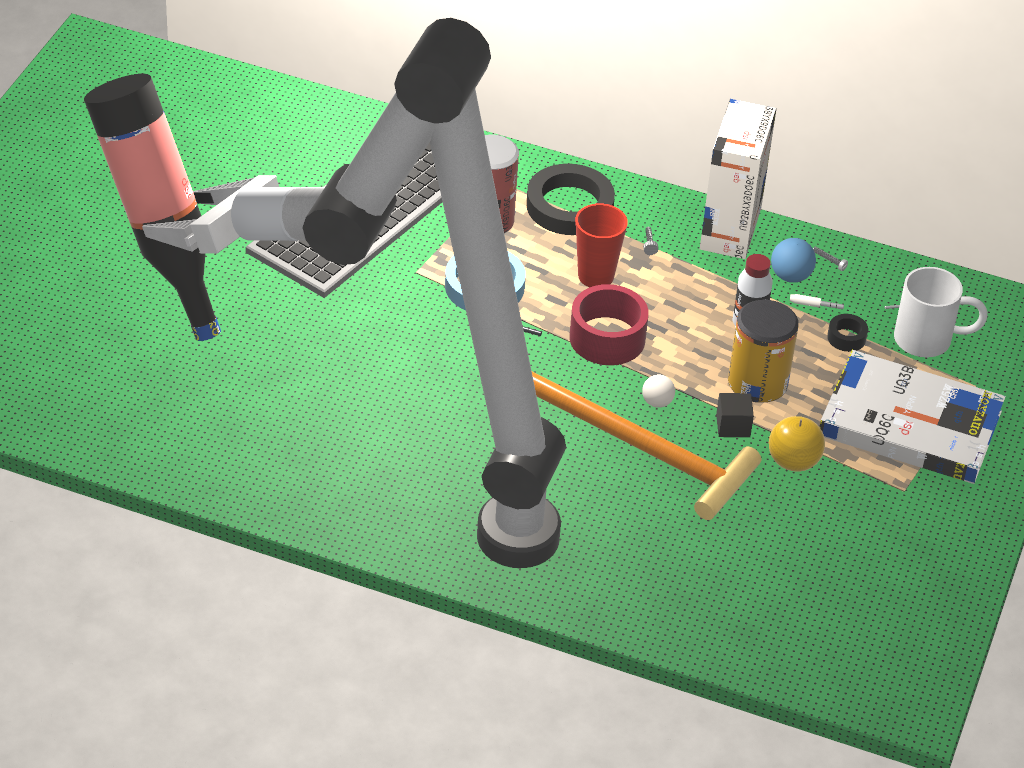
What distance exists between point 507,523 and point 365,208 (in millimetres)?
477

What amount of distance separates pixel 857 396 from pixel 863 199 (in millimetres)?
668

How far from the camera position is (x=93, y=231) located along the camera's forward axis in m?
3.463

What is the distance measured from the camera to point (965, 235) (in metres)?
3.859

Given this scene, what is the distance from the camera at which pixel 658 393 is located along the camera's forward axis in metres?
3.263

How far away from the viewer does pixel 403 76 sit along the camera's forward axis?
266.4 centimetres

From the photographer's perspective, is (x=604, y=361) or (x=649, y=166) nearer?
(x=604, y=361)

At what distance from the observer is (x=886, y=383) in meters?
3.301

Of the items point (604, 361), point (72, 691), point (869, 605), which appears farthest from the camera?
point (72, 691)

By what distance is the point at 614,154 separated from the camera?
3.998 meters

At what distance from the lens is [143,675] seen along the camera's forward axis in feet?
12.518

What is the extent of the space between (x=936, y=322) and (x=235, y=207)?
94.3 centimetres

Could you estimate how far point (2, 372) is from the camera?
129.02 inches

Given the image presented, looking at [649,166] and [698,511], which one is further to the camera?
[649,166]

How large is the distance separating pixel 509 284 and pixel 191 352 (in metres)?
0.607

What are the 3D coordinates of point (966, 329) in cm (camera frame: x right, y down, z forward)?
(56.5, -6.8, 337.8)

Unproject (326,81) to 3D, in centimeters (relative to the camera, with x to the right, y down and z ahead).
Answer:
(-28.1, -45.7, 411.0)
